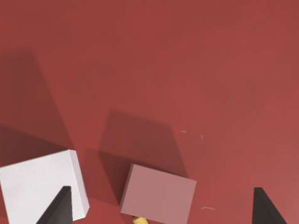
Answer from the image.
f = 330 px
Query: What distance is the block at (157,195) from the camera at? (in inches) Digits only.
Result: 9.9
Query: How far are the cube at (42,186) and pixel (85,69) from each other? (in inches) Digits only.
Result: 4.3
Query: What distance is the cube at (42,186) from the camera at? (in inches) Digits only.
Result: 8.9
